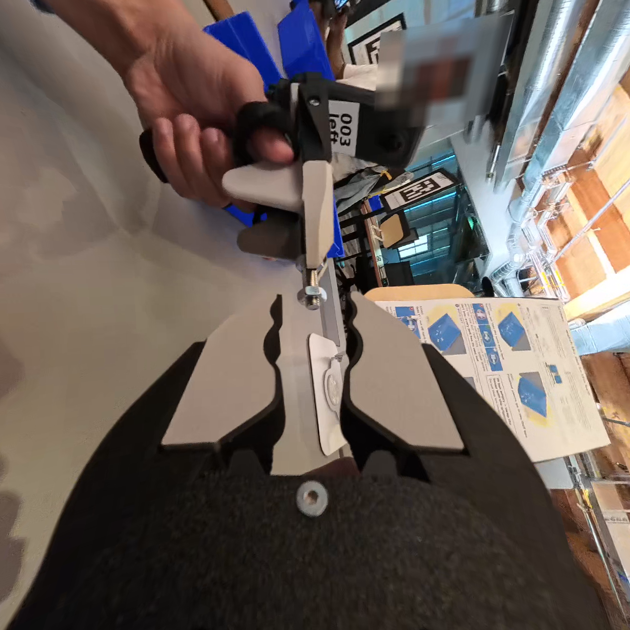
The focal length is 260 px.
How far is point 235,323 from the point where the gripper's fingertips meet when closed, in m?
0.05

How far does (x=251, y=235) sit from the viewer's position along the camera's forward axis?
183 mm

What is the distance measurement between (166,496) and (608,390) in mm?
5602

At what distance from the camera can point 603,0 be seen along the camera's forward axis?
2111mm

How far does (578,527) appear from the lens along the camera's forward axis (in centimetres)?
480.4

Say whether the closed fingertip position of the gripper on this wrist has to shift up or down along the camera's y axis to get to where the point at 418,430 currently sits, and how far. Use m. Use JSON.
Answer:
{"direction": "down", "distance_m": 0.038}

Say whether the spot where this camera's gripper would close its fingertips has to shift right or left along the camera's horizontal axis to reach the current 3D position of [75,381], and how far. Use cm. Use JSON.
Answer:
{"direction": "left", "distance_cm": 15.1}

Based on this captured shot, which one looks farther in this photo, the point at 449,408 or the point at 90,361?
the point at 90,361

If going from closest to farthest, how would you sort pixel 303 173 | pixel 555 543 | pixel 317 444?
pixel 555 543, pixel 303 173, pixel 317 444

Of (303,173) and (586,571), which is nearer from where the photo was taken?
(303,173)

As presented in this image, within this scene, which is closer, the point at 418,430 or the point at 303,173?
the point at 418,430

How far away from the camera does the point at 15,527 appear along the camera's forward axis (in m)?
0.13

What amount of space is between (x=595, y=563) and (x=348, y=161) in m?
7.53

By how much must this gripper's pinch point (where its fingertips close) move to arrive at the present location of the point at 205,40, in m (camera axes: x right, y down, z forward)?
(-0.065, -0.155, 0.015)

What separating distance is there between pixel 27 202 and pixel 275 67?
0.38 m

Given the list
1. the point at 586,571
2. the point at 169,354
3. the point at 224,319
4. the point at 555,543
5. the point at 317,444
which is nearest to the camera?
the point at 555,543

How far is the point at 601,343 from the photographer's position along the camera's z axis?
9.007 feet

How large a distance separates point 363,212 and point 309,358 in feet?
8.70

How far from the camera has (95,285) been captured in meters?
0.19

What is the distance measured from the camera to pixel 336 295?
79.0 centimetres

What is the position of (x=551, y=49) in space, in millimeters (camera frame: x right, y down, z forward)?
(2472, -2770, 2760)

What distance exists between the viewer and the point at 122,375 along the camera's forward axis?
19.3 centimetres

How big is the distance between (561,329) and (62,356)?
29.80 inches

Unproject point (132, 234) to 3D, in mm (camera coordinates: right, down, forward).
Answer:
(-156, -69, 226)

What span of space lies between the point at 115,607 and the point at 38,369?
6.87 inches

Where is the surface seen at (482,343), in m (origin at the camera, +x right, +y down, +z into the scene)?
(0.301, 0.052, 0.476)

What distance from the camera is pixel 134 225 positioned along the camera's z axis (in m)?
0.23
